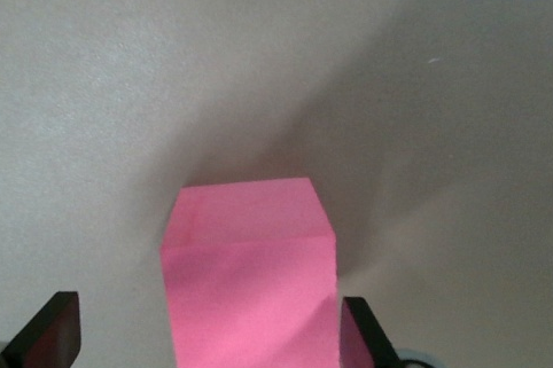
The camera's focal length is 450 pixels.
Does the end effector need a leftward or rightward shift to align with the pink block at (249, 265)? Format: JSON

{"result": "right"}

